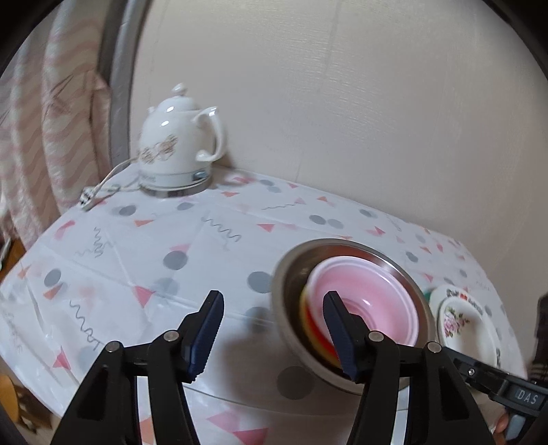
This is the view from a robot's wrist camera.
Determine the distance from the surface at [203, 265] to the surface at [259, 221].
about 12.2 centimetres
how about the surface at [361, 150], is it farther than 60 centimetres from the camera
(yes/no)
no
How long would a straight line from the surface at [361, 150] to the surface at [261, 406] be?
about 48.4 centimetres
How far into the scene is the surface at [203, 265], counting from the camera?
about 22.6 centimetres
